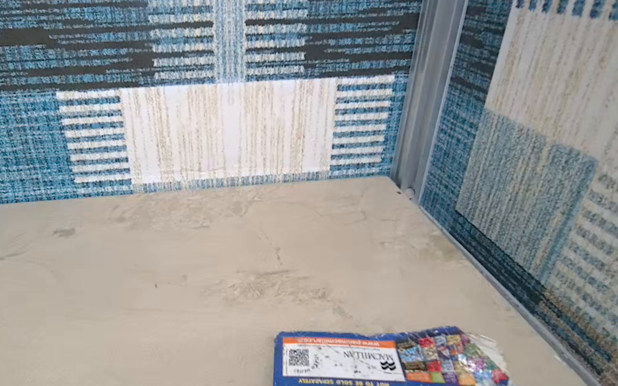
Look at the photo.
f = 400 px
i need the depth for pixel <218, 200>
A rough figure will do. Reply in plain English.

About 17 inches.

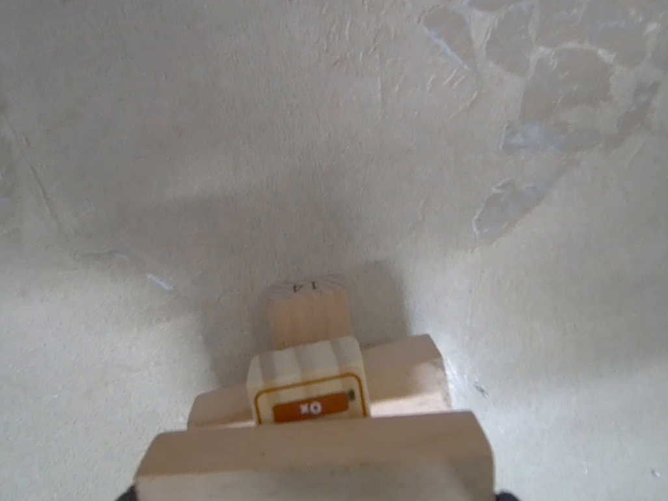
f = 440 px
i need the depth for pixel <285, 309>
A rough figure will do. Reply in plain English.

About 5 inches.

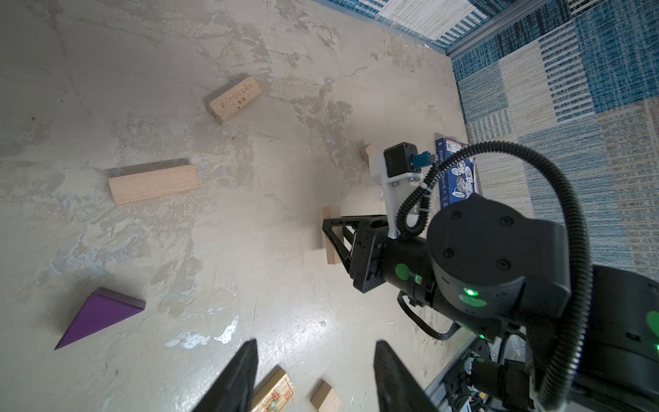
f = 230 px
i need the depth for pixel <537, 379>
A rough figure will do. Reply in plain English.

About 6 inches.

